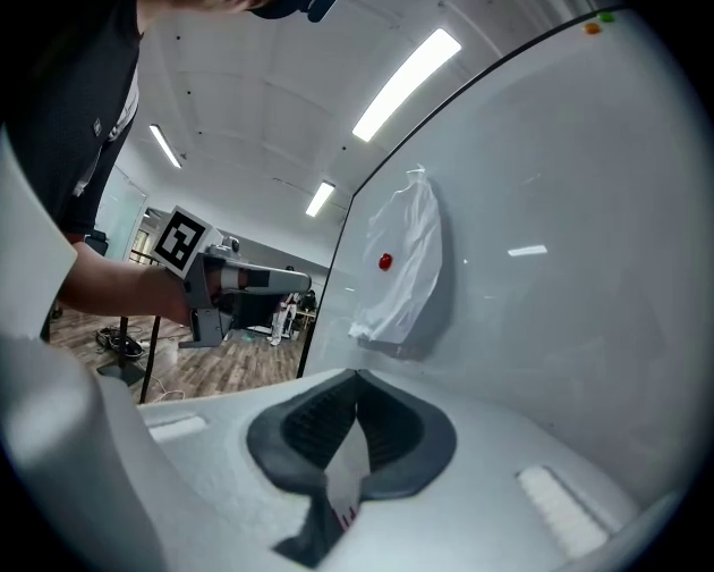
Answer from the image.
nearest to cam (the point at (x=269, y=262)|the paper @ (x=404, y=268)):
paper @ (x=404, y=268)
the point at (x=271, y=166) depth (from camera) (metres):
3.201
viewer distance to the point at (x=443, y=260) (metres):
0.194
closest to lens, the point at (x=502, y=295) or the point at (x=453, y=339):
point at (x=502, y=295)
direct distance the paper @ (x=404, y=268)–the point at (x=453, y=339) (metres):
0.123
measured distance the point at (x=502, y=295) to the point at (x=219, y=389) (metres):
2.365
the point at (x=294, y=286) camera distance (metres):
0.192
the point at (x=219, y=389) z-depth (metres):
1.403
